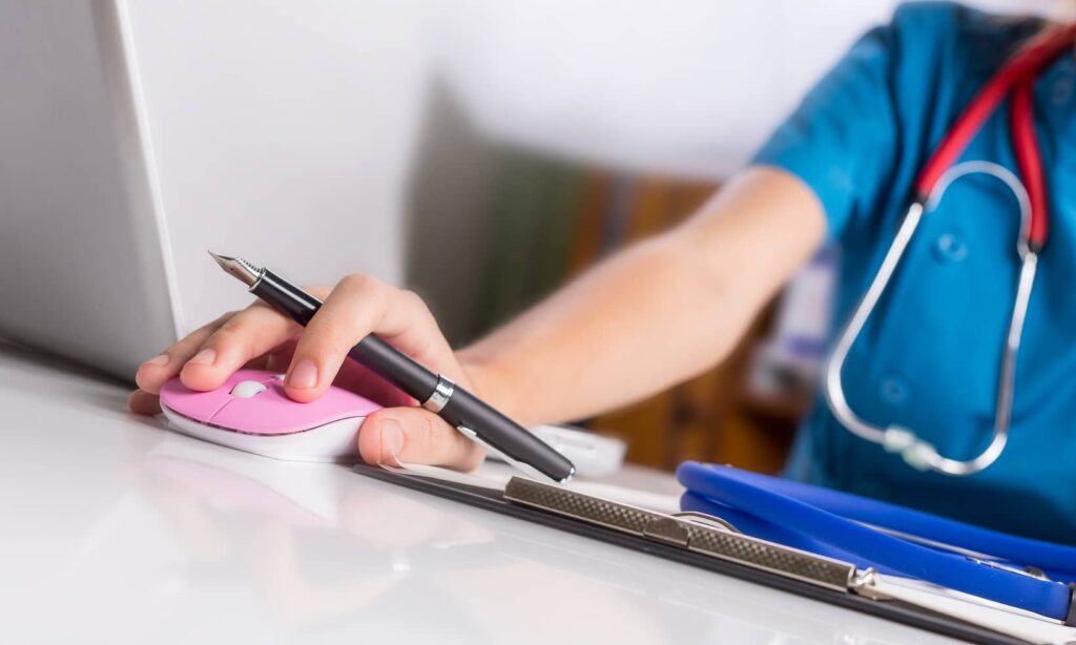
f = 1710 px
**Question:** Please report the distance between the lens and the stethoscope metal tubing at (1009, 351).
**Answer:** Approximately 955 mm

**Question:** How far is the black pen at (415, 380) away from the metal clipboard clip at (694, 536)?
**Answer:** Approximately 138 mm

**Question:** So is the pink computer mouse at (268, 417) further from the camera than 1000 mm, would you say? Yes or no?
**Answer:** No

